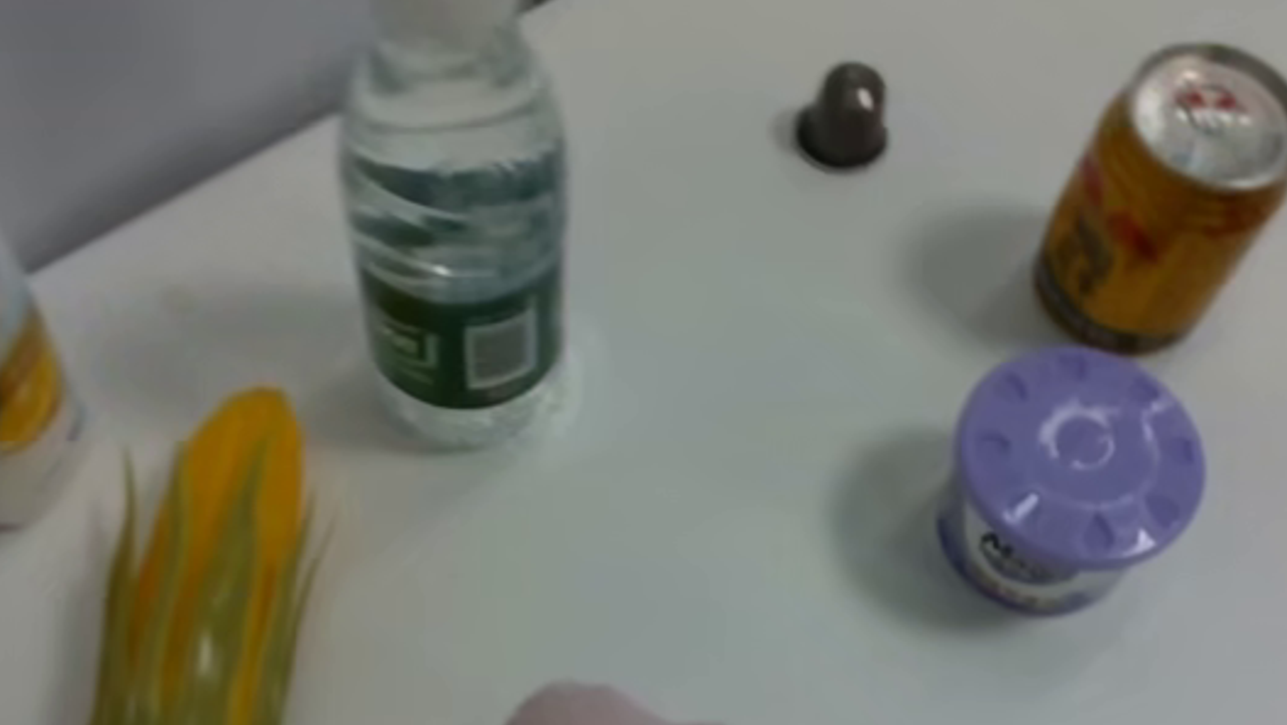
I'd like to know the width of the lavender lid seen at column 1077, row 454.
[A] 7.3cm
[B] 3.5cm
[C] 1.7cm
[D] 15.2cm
A
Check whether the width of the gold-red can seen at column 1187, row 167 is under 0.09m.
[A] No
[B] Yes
B
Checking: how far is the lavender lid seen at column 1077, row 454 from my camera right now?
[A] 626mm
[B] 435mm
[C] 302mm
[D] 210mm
B
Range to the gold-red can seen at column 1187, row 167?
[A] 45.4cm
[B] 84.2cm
A
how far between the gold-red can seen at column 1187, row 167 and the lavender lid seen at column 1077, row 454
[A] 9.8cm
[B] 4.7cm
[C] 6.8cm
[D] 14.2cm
A
